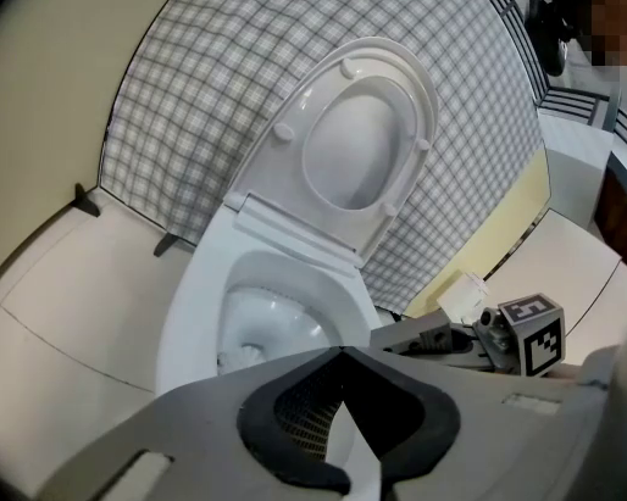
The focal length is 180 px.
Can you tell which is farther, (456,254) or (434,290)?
(434,290)

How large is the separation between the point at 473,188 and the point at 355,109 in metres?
0.84

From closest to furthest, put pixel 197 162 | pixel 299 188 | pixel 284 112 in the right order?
pixel 284 112
pixel 299 188
pixel 197 162

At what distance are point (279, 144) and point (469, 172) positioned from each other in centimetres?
92.2

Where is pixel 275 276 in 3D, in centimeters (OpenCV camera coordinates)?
(-8.1, 5.4, 38.7)

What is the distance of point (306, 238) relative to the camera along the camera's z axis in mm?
404

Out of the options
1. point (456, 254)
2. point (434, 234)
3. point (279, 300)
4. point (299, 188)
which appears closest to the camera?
point (299, 188)

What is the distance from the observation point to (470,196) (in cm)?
77.0

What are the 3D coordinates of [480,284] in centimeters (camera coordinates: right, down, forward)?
(107.4, 22.8, 91.7)

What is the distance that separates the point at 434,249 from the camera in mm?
946

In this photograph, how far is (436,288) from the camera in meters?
1.17

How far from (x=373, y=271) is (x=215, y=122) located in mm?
954

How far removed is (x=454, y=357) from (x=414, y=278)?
104.1cm

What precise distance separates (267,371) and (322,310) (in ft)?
1.20

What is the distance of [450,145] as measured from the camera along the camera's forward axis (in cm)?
60.2

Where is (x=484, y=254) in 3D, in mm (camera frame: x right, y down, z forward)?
(1297, 31, 1067)

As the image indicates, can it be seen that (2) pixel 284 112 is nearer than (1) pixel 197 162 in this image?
Yes

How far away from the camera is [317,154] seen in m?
0.39

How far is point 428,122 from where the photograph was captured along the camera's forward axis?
345 mm

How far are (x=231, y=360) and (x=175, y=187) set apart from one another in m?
0.62

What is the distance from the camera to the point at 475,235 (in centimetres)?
94.6

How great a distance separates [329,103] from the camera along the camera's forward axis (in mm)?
293
